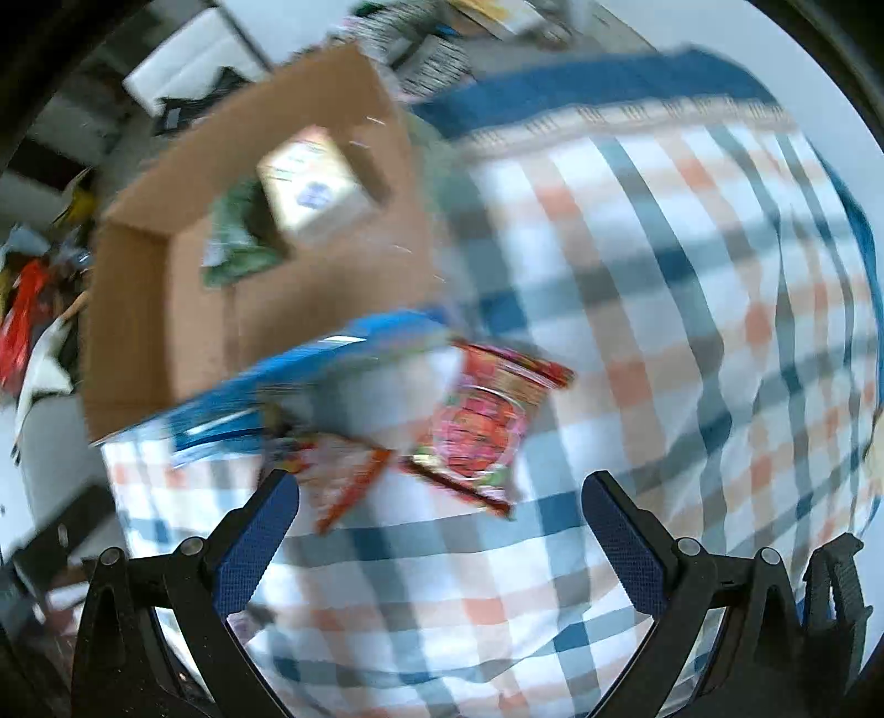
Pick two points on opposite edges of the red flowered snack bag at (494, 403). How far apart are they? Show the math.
Actual size ~ 9.7 cm
Opposite edges: (455, 491), (517, 353)
Apparent size = sqrt((517 - 455)**2 + (491 - 353)**2) = 151 px
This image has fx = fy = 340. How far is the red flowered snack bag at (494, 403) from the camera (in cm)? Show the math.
Distance from the camera = focal length * actual size / apparent size = 340 * 9.7 / 151 = 21.8 cm
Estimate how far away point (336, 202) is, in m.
0.204
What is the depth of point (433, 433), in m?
0.219
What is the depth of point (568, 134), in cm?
22.5
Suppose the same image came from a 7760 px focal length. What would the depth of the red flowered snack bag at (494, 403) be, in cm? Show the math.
Distance from the camera = focal length * actual size / apparent size = 7760 * 9.7 / 151 = 498.5 cm
